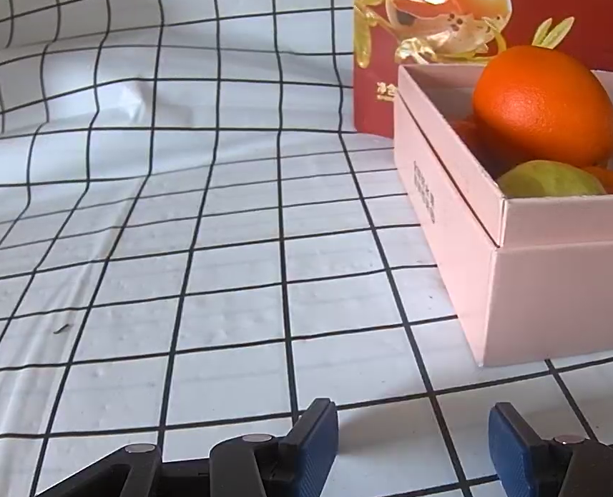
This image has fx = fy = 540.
<question>Give me the depth of pixel [172, 484].
A) 90 millimetres B) 50 millimetres</question>
<answer>A</answer>
<question>Which is nearer to us in this shot, the grid-patterned cloth at [123, 245] or pixel [236, 56]?
A) pixel [236, 56] B) the grid-patterned cloth at [123, 245]</question>
<answer>B</answer>
<question>I'm trying to tell which is farther from the camera, pixel [38, 275] or pixel [322, 69].
A) pixel [322, 69] B) pixel [38, 275]</question>
<answer>A</answer>
<question>Between pixel [236, 56] and the grid-patterned cloth at [123, 245], how far is it?
A) 184 millimetres B) 89 millimetres C) 381 millimetres</question>
<answer>A</answer>
<question>In this picture, how far from the camera is pixel [529, 479]?
A) 263 millimetres B) 157 millimetres C) 93 millimetres D) 443 millimetres</question>
<answer>C</answer>
<question>Is pixel [172, 56] less than 900 millimetres away from where the picture was taken?
A) Yes B) No</question>
<answer>A</answer>
